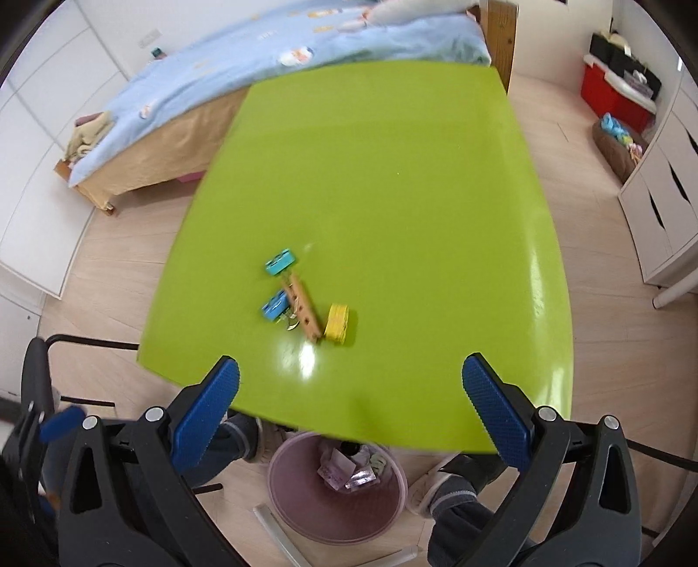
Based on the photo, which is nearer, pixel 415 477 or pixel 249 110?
pixel 249 110

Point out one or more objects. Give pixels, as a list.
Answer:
- clear tube [279,532]

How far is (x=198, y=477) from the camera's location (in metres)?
0.264

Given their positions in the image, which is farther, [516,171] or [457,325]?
[516,171]

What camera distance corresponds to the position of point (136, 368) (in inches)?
27.35

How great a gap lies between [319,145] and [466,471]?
0.588 m

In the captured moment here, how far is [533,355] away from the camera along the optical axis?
0.171 metres

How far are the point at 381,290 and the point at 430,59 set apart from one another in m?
0.474

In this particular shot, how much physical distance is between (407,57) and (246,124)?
1.085ft

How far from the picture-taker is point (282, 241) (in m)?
0.253

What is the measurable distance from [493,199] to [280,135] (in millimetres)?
287

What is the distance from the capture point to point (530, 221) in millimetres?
216

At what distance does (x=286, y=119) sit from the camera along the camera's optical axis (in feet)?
1.133

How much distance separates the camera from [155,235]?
2.977 feet

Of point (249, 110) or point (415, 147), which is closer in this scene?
point (415, 147)

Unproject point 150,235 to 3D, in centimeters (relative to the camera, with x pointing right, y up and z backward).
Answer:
(-85.7, 20.5, -91.9)

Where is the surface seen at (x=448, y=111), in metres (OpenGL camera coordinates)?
(0.135, 0.231, -0.291)

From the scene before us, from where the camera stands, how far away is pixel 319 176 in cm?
27.8
